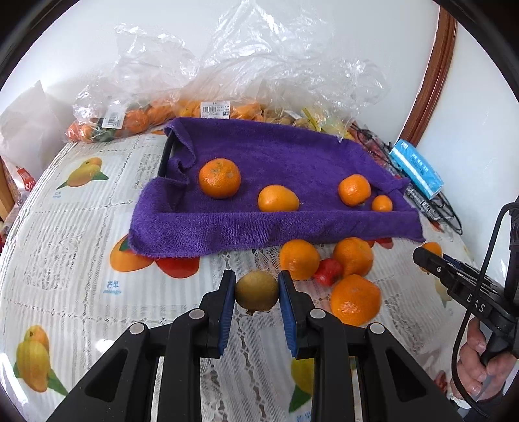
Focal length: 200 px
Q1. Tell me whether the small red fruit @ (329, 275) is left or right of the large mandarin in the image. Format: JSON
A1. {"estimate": "right"}

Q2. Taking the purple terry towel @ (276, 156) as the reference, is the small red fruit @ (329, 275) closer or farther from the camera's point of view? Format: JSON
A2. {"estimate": "closer"}

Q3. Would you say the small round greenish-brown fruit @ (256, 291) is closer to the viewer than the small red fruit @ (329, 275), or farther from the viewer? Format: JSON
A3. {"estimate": "closer"}

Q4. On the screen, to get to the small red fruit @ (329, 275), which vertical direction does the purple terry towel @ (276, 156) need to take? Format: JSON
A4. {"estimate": "down"}

